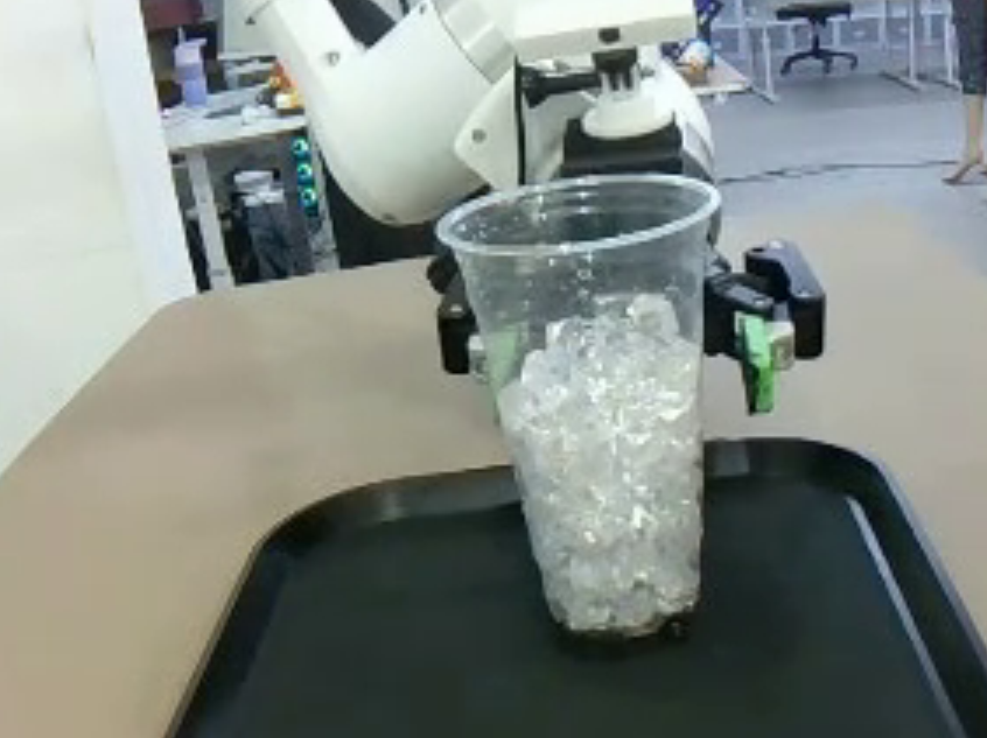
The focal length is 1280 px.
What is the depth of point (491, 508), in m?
0.530
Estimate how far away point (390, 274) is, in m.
0.935
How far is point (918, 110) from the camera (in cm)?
521.7
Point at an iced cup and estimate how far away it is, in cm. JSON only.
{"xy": [582, 267], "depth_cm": 36.8}
